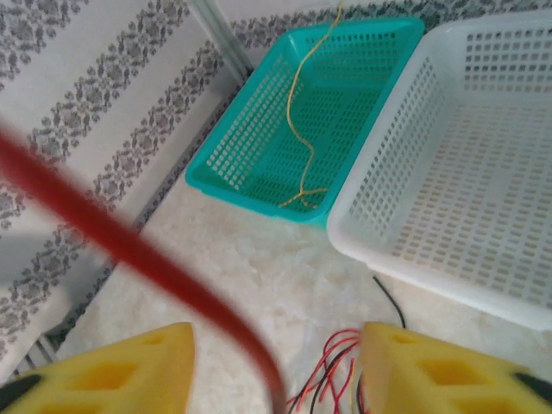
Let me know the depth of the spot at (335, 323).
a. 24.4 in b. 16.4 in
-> b
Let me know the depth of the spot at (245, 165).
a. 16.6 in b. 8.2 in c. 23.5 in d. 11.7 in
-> c
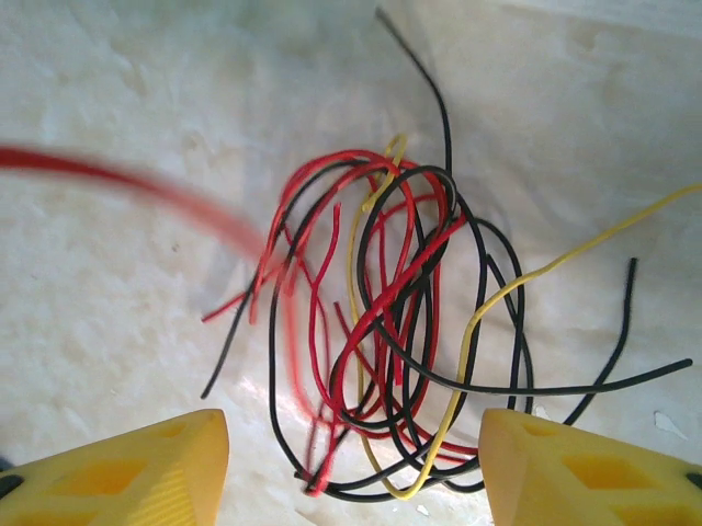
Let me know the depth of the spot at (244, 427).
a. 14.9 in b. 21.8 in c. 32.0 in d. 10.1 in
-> d
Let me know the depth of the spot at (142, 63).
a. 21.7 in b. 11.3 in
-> b
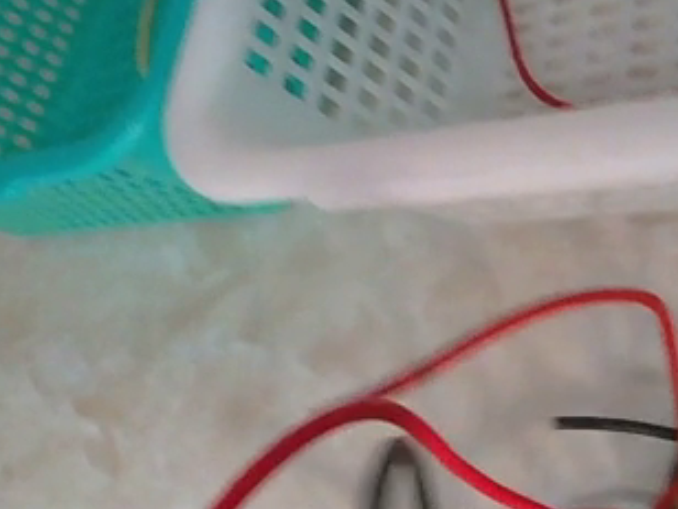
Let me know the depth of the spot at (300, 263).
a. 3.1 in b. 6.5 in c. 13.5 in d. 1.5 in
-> c
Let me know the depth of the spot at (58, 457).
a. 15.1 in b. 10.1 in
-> a
